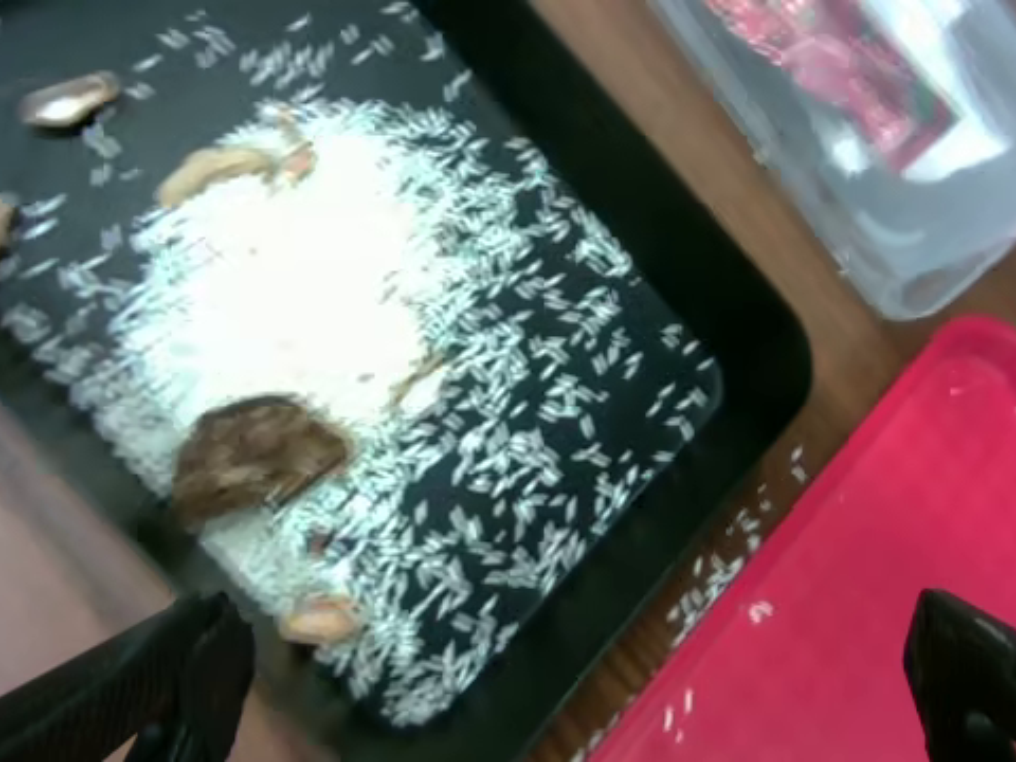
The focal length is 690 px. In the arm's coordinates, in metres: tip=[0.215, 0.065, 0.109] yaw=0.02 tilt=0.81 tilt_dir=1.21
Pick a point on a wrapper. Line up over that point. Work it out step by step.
Wrapper: pixel (830, 62)
Spot straight below the gripper: (422, 599)
Gap right in the picture ≈ 0.152 m
Gap up in the picture ≈ 0.220 m
Picture right, in the arm's axes = (cos(yaw), sin(yaw)) = (cos(0.02), sin(0.02)) = (1.000, 0.020)
Picture up, in the arm's axes = (-sin(yaw), cos(yaw)) = (-0.020, 1.000)
Move = gap right * picture right + gap up * picture up = 0.152 * (1.000, 0.020) + 0.220 * (-0.020, 1.000) = (0.148, 0.223) m
Target = tip + move = (0.215, 0.065) + (0.148, 0.223) = (0.363, 0.288) m
Distance to move = sqrt(0.148^2 + 0.223^2) = 0.268 m
Lined up before moving (within 0.02 m)? 0.268 >= 0.02, so no
